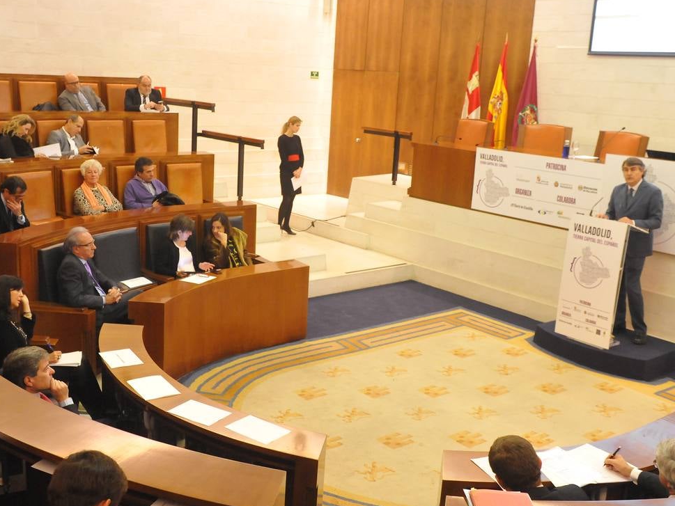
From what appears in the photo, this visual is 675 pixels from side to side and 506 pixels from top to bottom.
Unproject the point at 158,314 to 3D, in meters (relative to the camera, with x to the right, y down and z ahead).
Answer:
(-1.13, 0.39, 4.69)

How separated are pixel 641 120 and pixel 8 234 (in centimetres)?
630

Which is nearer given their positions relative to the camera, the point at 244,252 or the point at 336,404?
the point at 336,404

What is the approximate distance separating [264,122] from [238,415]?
8216 millimetres

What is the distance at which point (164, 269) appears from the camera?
5.52 m

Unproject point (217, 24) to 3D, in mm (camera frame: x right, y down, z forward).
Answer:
(-1602, -3055, 9868)

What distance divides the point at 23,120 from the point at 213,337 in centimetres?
278

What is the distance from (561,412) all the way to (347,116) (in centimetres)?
699

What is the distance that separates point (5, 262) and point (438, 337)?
134 inches

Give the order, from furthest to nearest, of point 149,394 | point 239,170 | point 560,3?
point 560,3
point 239,170
point 149,394

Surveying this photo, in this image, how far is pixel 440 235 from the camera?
783 centimetres

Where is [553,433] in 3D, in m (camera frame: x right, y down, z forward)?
(1.33, 1.11, 4.70)

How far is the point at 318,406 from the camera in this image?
4.80m

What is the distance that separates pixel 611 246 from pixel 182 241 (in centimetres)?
322

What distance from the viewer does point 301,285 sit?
5850mm

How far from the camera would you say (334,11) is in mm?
11104

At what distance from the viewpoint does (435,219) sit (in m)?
7.86

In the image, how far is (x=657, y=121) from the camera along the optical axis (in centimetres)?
779

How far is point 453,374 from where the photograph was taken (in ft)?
18.0

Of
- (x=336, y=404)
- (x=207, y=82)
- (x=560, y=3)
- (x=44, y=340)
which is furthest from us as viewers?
(x=207, y=82)

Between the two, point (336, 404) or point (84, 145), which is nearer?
point (336, 404)

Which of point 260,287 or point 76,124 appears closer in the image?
point 260,287

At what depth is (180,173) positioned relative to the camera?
6.66 metres
